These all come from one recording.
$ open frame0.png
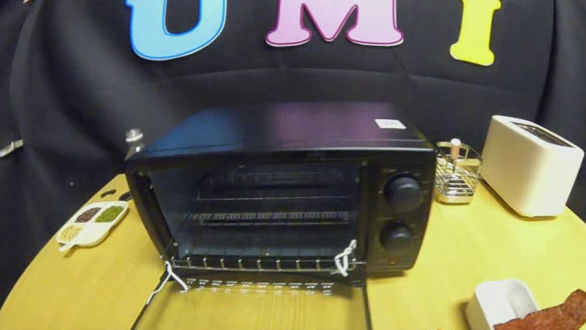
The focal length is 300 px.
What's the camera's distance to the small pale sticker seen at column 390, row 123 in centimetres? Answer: 34.9 cm
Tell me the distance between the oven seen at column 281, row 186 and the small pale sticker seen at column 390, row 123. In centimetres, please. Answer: 20.6 cm
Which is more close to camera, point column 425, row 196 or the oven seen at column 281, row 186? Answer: Point column 425, row 196
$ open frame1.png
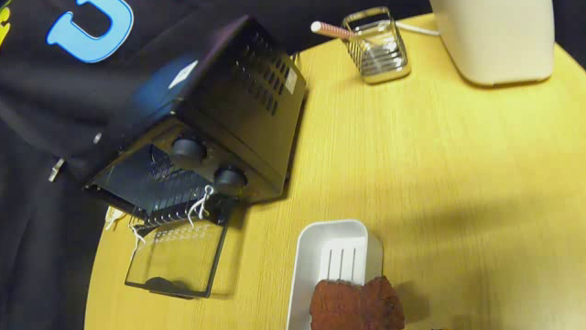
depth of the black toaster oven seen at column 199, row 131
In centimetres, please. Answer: 28.1 cm
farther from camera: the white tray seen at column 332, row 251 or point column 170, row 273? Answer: Point column 170, row 273
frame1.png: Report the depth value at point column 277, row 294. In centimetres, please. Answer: 31.0 cm
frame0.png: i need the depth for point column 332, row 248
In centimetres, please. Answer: 35.1 cm
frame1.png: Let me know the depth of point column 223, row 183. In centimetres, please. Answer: 32.9 cm
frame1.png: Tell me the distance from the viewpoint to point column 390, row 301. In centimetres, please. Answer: 17.2 cm
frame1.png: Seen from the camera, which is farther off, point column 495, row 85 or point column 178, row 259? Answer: Point column 178, row 259
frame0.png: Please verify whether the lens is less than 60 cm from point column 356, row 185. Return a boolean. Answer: True
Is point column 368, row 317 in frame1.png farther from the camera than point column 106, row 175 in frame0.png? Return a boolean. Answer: False
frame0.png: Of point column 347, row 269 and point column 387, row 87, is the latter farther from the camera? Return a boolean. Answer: True
